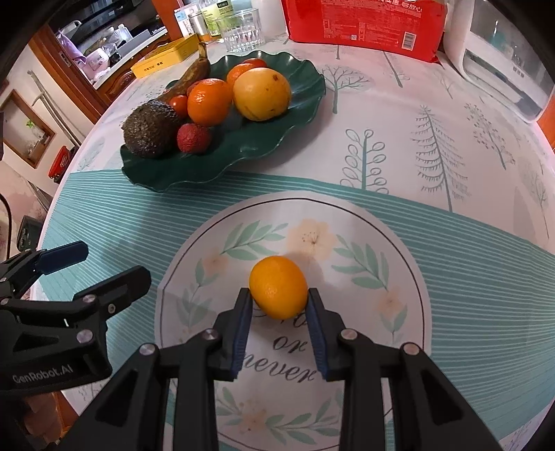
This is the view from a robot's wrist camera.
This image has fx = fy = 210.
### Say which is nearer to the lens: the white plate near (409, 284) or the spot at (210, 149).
white plate near (409, 284)

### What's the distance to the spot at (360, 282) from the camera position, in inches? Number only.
5.0

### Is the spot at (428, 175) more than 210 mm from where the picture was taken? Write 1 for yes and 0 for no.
0

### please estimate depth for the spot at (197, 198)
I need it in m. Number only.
0.168

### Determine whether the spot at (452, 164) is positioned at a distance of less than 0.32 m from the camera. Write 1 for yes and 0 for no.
1

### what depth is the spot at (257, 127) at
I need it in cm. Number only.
17.6

